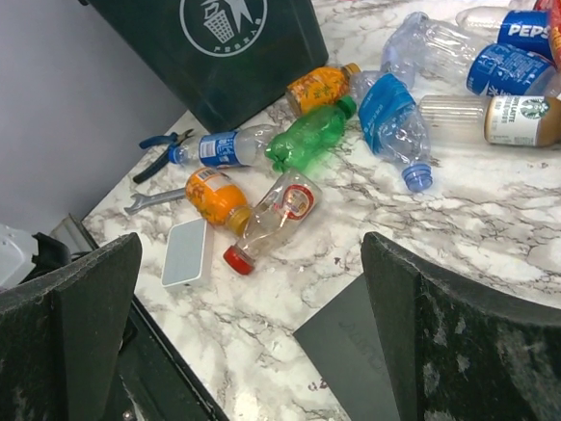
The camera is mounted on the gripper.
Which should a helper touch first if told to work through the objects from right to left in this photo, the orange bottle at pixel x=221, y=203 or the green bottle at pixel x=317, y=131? the green bottle
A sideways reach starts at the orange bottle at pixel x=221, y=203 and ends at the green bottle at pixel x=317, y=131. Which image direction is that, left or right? right
